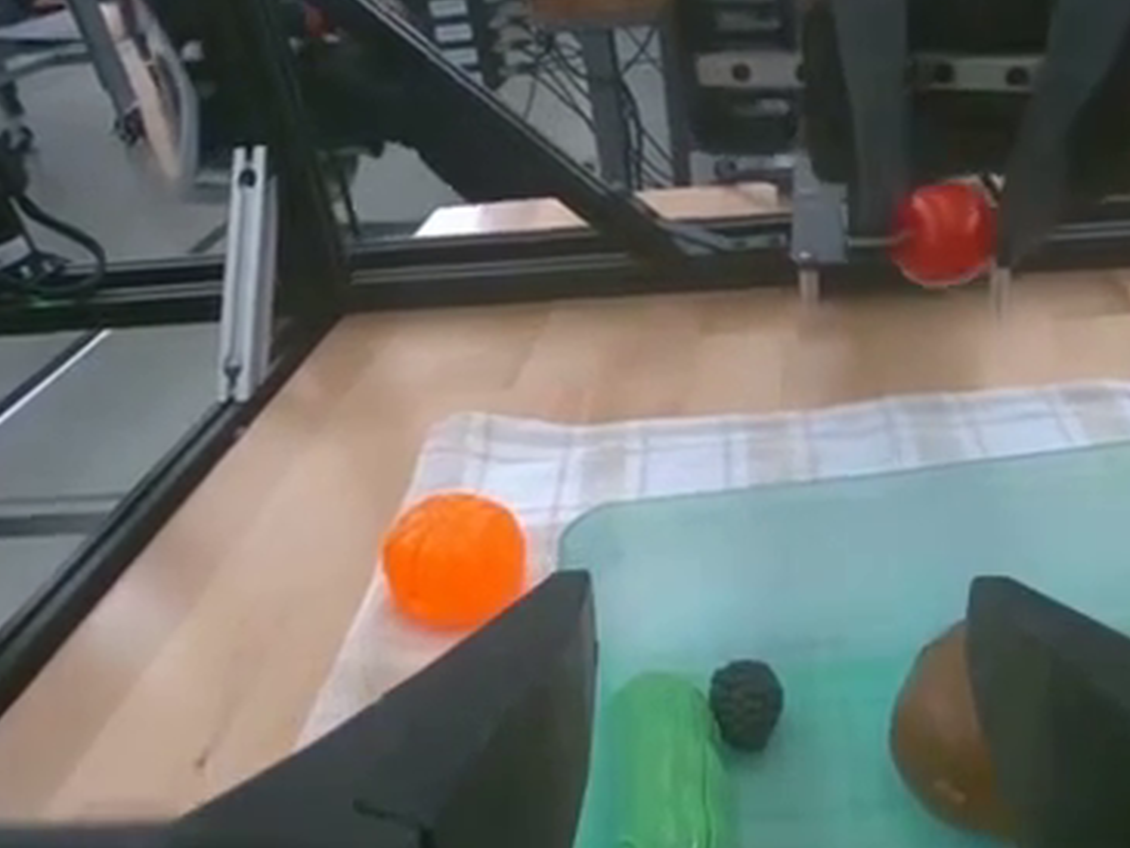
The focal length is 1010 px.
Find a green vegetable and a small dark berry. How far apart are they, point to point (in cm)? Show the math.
Green vegetable: pixel (676, 846), depth ≈ 25.2 cm
Small dark berry: pixel (744, 697), depth ≈ 30.3 cm
Difference in the image plane ≈ 3.2 cm
Depth difference = 30.3 − 25.2 = 5.1 cm
Distance = √(difference in the image plane² + depth difference²) = √(3.2² + 5.1²) = 6.0 cm
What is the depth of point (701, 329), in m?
0.564
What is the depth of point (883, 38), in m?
0.268
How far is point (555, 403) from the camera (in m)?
0.513
